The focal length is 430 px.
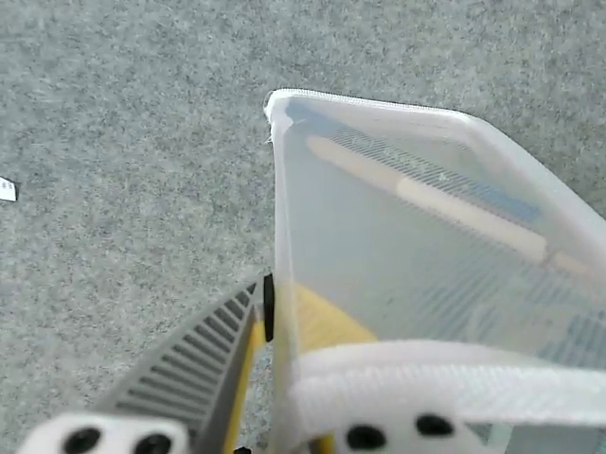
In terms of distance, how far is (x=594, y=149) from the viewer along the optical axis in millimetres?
264

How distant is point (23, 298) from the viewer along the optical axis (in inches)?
9.98

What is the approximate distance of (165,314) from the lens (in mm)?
259

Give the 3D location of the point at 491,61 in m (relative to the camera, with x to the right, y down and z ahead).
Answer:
(0.117, -0.094, 0.253)

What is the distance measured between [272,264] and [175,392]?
17.4 centimetres

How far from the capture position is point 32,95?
0.240 m

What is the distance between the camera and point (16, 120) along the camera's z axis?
24.1 cm

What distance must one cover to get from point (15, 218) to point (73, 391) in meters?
0.108

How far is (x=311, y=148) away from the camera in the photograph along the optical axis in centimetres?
24.0

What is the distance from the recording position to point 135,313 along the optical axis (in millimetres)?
258

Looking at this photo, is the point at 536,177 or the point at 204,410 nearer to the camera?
the point at 204,410

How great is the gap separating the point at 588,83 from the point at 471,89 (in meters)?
0.073

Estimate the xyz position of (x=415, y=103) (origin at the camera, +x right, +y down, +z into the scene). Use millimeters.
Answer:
(72, -69, 253)

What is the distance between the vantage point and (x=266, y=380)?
26.4 centimetres

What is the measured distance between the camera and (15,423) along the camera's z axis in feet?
0.859

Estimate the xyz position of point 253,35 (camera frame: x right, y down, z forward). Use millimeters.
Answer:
(-22, -105, 243)

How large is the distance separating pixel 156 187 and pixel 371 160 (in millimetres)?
125

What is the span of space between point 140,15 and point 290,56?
0.085 meters

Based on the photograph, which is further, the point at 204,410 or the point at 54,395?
the point at 54,395

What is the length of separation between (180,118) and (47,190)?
3.39 inches

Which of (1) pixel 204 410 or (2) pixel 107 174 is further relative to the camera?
(2) pixel 107 174
